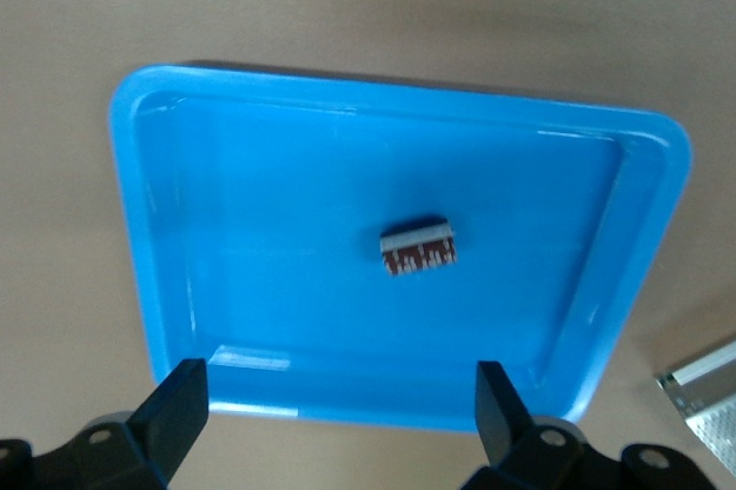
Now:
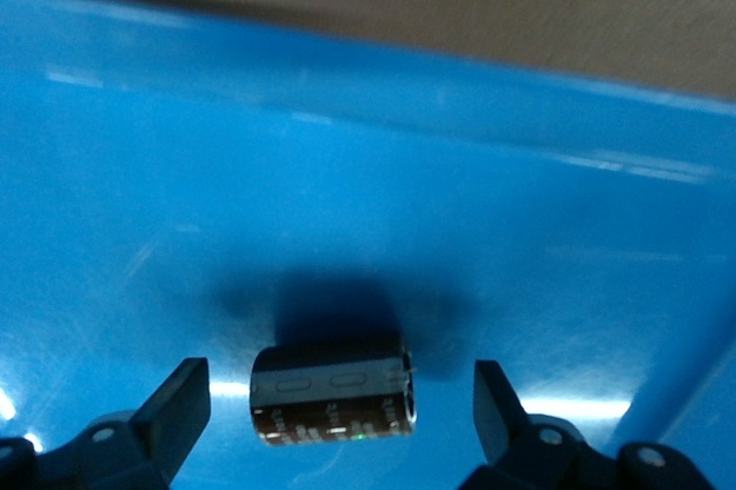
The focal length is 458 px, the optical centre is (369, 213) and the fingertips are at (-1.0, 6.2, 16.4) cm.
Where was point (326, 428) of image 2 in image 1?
[418, 256]
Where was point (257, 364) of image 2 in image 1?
[380, 235]
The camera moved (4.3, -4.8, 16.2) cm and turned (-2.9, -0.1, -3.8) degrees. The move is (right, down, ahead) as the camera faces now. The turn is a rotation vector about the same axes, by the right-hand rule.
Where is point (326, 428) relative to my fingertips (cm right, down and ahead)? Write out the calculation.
Same point in image 1: (418, 256)
Lens distortion: small
With the camera's turn undone = (418, 256) rotated by (2.9, 0.1, 3.8) degrees = (416, 236)
Disparity in y = 236 - 428 = -192 px
Pixels from centre = 236 - 213 = 23 px
Depth = (focal length * move down - pixels from centre * move ahead) / disparity = (458 * (-4.8) - 23 * 16.2) / (-192) = (-2198.4 - 372.6) / (-192) = -2571 / (-192) = 13.4 cm
Right of the camera = (x - centre x) * depth / focal length = (326 - 369) * 13.4 / 458 = -1.3 cm
Down from the camera = (y - centre y) * depth / focal length = (428 - 213) * 13.4 / 458 = 6.3 cm
Offset = (right, down, depth) - fingertips = (-1.3, 6.3, 13.4) - (-1.0, 6.2, 16.4) = (-0.3, 0.1, -3.0) cm
Between the fingers? maybe
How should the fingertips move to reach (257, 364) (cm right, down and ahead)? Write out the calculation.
Same point in image 1: (380, 235)
Lens distortion: small
With the camera's turn undone = (380, 235) rotated by (2.9, 0.1, 3.8) degrees = (380, 213)
Disparity in y = 213 - 364 = -151 px
Pixels from centre = 213 - 213 = 0 px
Depth = (focal length * move down - pixels from centre * move ahead) / disparity = (458 * (-4.8) - 0 * 16.2) / (-151) = (-2198.4 - 0) / (-151) = -2198.4 / (-151) = 14.6 cm
Right of the camera = (x - centre x) * depth / focal length = (257 - 369) * 14.6 / 458 = -3.6 cm
Down from the camera = (y - centre y) * depth / focal length = (364 - 213) * 14.6 / 458 = 4.8 cm
Offset = (right, down, depth) - fingertips = (-3.6, 4.8, 14.6) - (-1.0, 6.2, 16.4) = (-2.6, -1.4, -1.8) cm
Between the fingers? maybe
